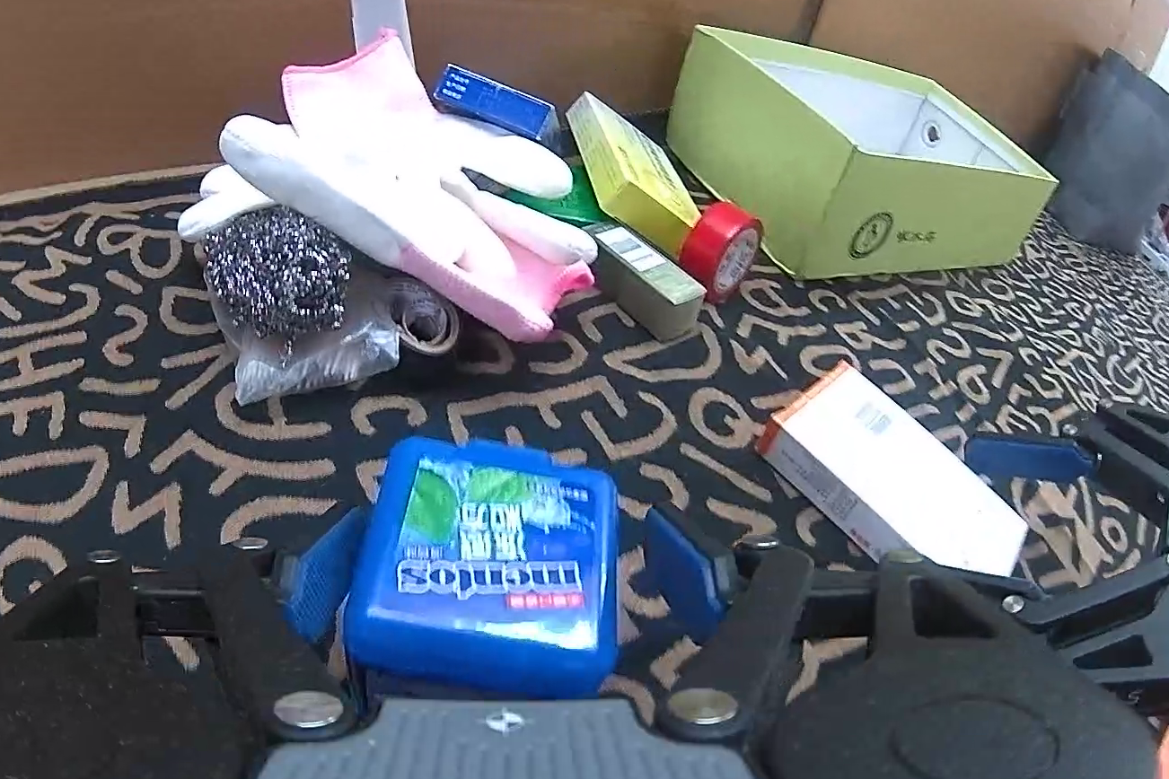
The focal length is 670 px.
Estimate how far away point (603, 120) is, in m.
0.340
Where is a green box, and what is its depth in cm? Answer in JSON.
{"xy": [864, 171], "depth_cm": 28.8}
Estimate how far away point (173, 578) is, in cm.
8.6
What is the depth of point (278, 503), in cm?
18.4
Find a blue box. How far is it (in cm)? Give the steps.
Position in the image: (485, 581)
Endpoints: (364, 546), (616, 587)
Apparent span = √((616 - 364)² + (587 - 546)²) = 255 px
True span ≈ 4.4 cm
Distance from the camera = focal length · true span / apparent span = 670 · 4.4 / 255 = 11.6 cm
